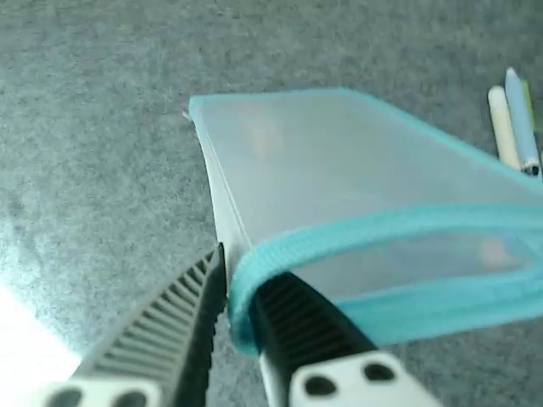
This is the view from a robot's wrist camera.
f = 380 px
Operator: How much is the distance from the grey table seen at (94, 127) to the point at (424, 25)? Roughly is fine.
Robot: 254 mm.
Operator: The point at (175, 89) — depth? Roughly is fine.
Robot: 287 mm.
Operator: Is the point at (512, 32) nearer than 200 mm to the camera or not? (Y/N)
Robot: N.
